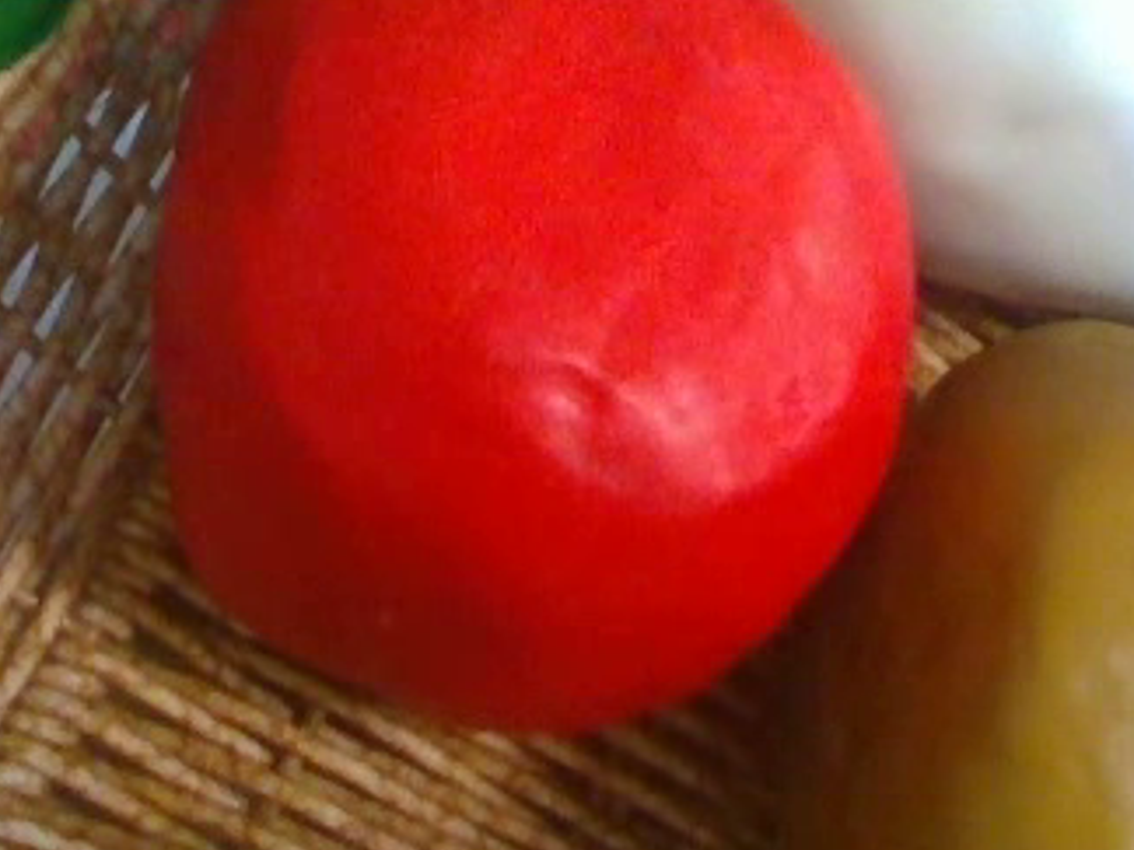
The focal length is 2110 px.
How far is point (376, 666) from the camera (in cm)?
18.9
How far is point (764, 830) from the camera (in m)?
0.23
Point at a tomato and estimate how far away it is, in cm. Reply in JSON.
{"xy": [537, 281], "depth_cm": 16.6}
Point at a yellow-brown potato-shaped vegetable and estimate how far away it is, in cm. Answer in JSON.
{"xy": [1097, 799], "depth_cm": 18.1}
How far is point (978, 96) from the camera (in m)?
0.21
